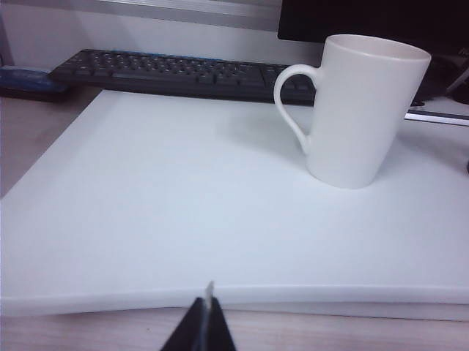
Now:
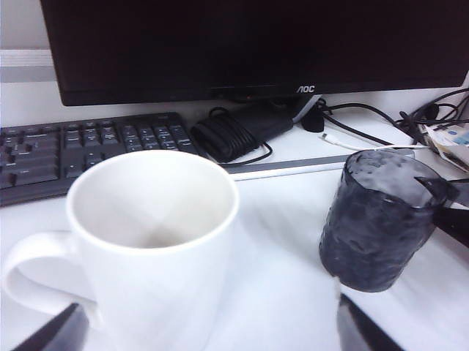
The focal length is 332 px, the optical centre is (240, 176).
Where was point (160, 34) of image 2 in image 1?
out of view
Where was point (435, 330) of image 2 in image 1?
out of view
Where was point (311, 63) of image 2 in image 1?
out of view
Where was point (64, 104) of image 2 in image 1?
[278, 37]
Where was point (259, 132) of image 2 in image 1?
hidden
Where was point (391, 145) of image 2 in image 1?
out of view
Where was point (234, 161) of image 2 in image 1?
hidden
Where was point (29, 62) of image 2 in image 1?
[252, 13]
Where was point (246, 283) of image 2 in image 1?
[402, 168]
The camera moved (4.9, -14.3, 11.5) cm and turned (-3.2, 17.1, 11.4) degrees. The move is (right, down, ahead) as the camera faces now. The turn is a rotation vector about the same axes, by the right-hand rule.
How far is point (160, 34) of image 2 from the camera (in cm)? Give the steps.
Same point in image 1: out of view, so can't triangulate
Depth ≈ 32.1 cm
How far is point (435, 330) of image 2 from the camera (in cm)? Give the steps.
Same point in image 1: out of view, so can't triangulate
Depth ≈ 26.0 cm
